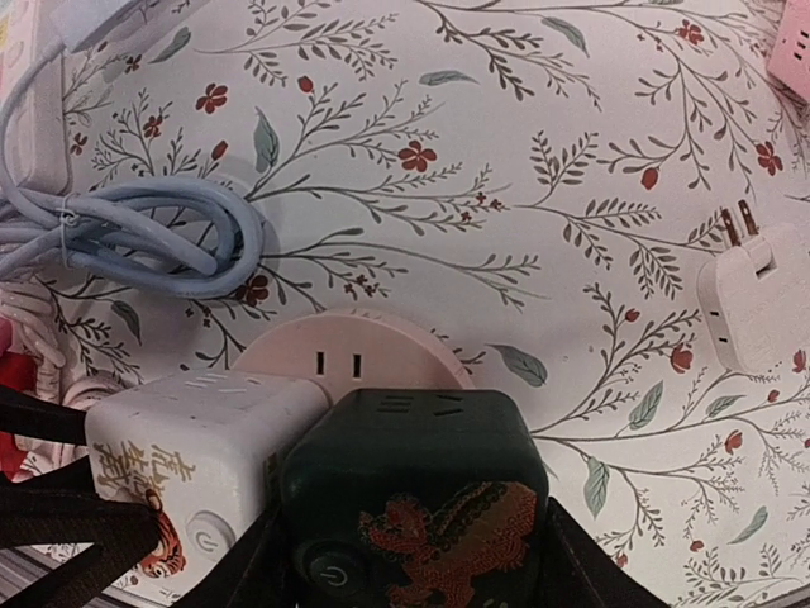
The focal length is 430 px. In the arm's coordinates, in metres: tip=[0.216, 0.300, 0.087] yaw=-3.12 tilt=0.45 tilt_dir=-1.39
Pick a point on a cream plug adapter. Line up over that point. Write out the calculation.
Cream plug adapter: at (754, 285)
Going straight down, the gripper lands at: (411, 524)
Error right in the image ≈ 0.145 m
Error up in the image ≈ 0.058 m
Image right, in the arm's axes = (cos(yaw), sin(yaw)) = (cos(-3.12), sin(-3.12)) = (-1.000, -0.022)
Image up, in the arm's axes = (-sin(yaw), cos(yaw)) = (0.022, -1.000)
Move = error right * image right + error up * image up = 0.145 * (-1.000, -0.022) + 0.058 * (0.022, -1.000) = (-0.144, -0.061) m
Goal = tip + move = (0.216, 0.300) + (-0.144, -0.061) = (0.072, 0.239) m
Distance to move = sqrt((-0.144)^2 + (-0.061)^2) = 0.156 m
Lined up before the move (within 0.02 m)? 0.156 >= 0.02, so no
